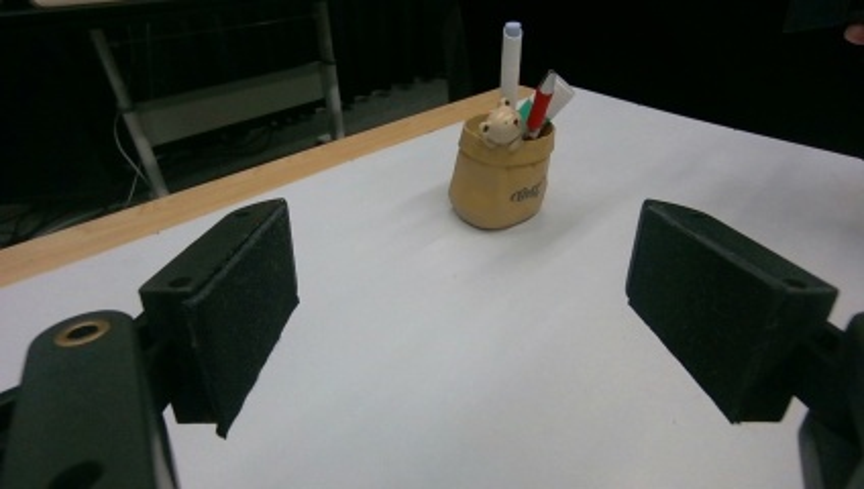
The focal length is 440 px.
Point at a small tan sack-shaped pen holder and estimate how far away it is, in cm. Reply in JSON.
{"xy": [500, 174], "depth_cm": 34.4}
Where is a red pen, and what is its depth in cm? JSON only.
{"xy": [545, 90], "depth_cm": 28.9}
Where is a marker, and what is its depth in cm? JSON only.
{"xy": [512, 43], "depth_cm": 30.2}
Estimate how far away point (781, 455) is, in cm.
21.6
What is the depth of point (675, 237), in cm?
9.1
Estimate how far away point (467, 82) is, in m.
1.60
